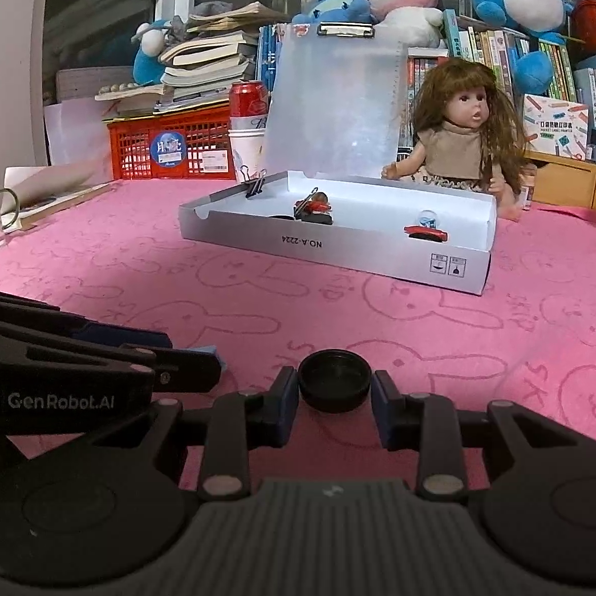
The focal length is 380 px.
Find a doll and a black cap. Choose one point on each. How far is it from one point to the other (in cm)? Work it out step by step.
Doll: pixel (469, 133), depth ~ 49.0 cm
Black cap: pixel (334, 378), depth ~ 16.1 cm
Difference across the image ~ 32.5 cm
Depth difference = 49.0 - 16.1 = 32.9 cm
Total distance = sqrt(difference across the image**2 + depth difference**2) = sqrt(32.5**2 + 32.9**2) = 46.2 cm
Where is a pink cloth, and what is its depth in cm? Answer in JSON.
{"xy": [570, 334], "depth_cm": 22.5}
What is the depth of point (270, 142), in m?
0.592
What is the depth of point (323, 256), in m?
0.312
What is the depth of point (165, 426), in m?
0.073
